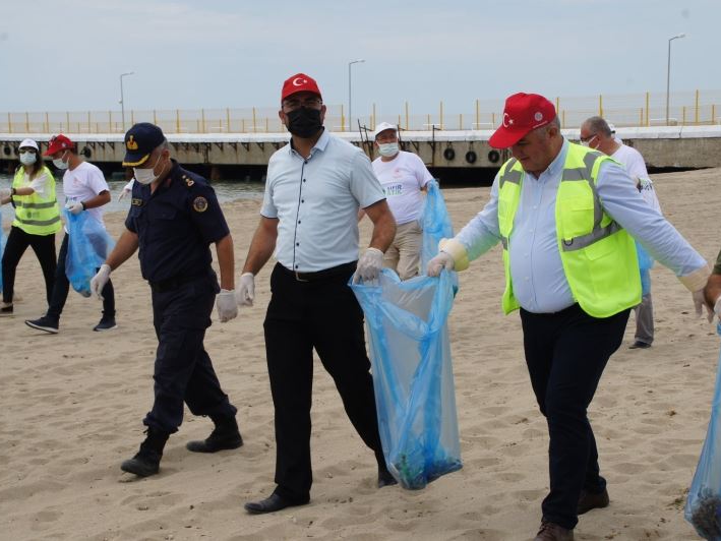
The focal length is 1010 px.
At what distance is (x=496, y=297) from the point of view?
390 inches

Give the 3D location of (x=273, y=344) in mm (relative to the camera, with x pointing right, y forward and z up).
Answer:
(-383, 4444, -323)

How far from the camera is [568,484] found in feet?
12.1

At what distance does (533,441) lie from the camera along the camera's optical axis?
5.18 metres

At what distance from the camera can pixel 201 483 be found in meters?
4.84

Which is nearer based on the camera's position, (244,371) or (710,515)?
(710,515)

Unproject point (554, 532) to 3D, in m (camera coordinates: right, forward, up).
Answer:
(0.71, 3.71, -0.96)

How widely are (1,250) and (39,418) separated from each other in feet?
15.7

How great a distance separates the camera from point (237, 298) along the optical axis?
4.80m

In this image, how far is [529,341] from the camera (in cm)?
392

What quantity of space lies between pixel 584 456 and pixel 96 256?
5.92 meters

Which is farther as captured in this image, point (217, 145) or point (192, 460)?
point (217, 145)

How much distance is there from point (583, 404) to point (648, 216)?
0.72 meters

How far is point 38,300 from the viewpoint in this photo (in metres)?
10.7

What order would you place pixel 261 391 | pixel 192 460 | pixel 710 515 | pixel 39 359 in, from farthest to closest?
pixel 39 359 → pixel 261 391 → pixel 192 460 → pixel 710 515

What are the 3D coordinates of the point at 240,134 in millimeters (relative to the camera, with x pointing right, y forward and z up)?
(-6317, 53411, 7147)

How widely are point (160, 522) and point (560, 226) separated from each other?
2091 millimetres

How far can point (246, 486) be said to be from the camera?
4765mm

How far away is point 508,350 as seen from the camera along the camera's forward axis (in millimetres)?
7529

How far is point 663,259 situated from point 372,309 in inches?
48.4

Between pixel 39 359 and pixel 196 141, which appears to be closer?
pixel 39 359

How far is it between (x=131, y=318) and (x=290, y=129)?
5.69 metres

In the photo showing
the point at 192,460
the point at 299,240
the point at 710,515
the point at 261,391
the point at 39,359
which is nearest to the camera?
the point at 710,515
